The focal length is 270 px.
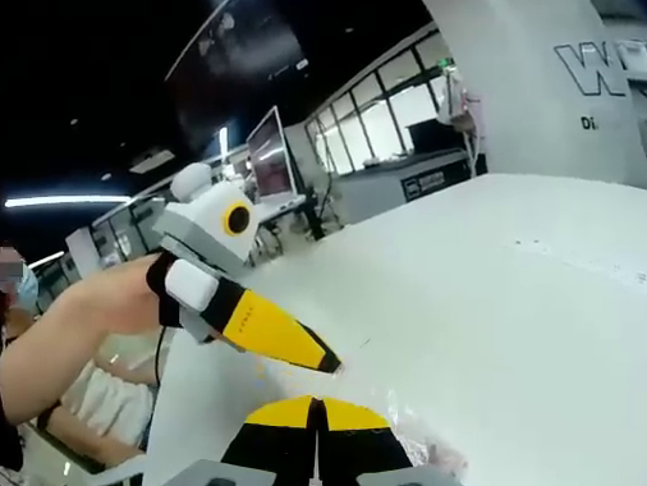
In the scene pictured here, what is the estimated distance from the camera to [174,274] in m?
0.15

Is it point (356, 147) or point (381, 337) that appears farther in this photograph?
point (356, 147)

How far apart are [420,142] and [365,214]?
1.40 metres

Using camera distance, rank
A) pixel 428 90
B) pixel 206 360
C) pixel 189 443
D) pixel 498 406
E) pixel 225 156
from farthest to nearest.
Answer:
pixel 225 156 > pixel 428 90 > pixel 206 360 > pixel 189 443 > pixel 498 406

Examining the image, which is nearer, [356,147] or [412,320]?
[412,320]

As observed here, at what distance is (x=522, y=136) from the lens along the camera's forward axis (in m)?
1.77

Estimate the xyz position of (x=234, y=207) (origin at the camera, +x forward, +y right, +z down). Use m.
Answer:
(0.180, -0.061, -0.025)

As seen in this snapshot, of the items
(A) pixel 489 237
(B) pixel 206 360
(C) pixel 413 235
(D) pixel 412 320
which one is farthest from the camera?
(C) pixel 413 235

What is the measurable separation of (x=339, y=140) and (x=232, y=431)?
5.40m

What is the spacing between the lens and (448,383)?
0.623 ft

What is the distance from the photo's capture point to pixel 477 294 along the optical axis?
0.29 m

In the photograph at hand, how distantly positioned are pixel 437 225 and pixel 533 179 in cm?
55.8

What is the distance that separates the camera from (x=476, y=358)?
0.662 ft

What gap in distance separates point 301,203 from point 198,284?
55.0cm

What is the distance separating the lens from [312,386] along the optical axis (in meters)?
0.24

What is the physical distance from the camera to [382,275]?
0.43 m

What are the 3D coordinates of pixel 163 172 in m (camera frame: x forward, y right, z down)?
(4.736, -3.268, -1.562)

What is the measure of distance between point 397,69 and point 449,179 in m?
2.15

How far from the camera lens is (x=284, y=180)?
70.2 centimetres

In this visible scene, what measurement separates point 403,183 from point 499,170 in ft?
3.42

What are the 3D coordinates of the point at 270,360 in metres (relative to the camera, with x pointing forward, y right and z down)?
(0.305, -0.065, 0.144)

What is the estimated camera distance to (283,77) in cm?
54.1

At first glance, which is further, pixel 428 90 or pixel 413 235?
pixel 428 90
